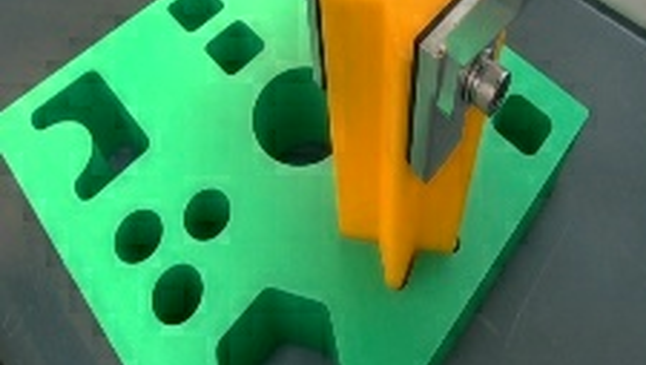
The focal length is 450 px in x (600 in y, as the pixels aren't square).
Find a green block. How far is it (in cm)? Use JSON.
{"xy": [173, 165], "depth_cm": 23.2}
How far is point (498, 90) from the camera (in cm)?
11.2
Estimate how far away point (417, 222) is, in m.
0.176
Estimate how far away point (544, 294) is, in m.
0.257
